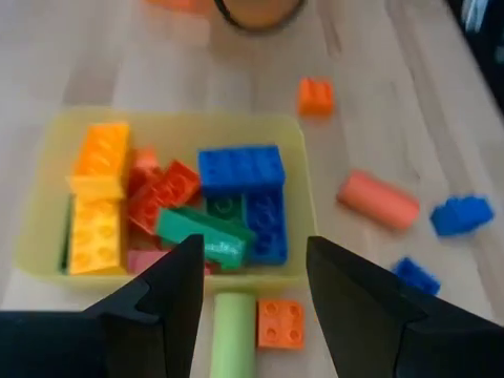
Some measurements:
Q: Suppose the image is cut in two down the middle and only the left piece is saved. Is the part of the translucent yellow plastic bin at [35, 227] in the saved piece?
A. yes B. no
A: A. yes
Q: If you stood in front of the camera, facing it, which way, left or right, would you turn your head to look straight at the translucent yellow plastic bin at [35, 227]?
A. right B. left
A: A. right
